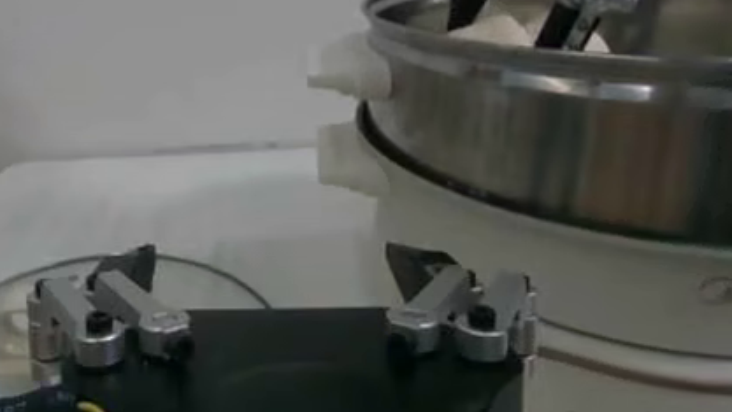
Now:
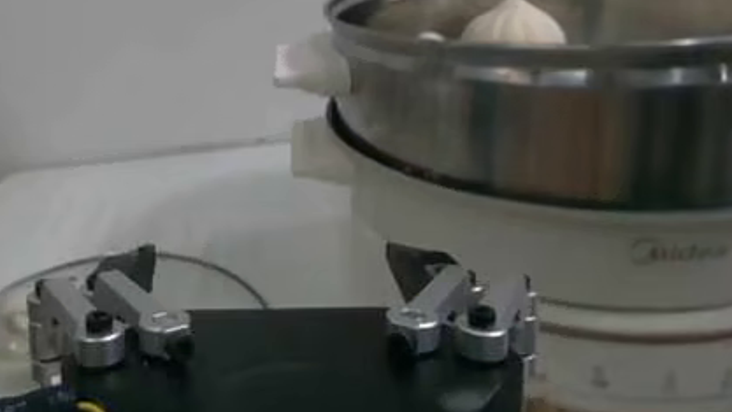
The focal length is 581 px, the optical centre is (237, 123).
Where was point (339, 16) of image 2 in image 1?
[378, 14]
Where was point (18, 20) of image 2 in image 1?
[31, 4]
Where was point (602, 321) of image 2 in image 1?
[661, 364]
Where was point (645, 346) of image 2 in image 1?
[707, 395]
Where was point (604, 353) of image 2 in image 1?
[660, 399]
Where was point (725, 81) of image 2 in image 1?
out of view
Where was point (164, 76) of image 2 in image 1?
[177, 71]
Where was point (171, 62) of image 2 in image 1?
[185, 57]
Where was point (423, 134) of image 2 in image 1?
[472, 146]
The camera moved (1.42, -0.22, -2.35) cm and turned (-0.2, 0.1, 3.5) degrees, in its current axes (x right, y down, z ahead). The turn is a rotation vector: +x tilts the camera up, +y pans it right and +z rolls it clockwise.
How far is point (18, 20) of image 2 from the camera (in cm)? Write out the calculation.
Match in image 1: (31, 4)
Lens distortion: small
Corrected for the turn = (31, 4) rotated by (0.2, -0.1, -3.5) degrees = (23, 15)
Shift in x = 23 - 18 = 5 px, too small to triangulate
Depth by eye ~ 69.7 cm
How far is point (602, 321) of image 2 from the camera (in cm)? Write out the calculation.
Match in image 1: (661, 364)
Lens distortion: small
Corrected for the turn = (661, 364) rotated by (0.2, -0.1, -3.5) degrees = (673, 335)
Shift in x = 673 - 602 = 71 px
Pixels from centre = 673 - 237 = 436 px
Depth = (focal length * move right - pixels from centre * move ahead) / shift = (581 * 1.42 - 436 * (-2.35)) / 71 = (825.02 - (-1024.6)) / 71 = 1849.62 / 71 = 26.1 cm
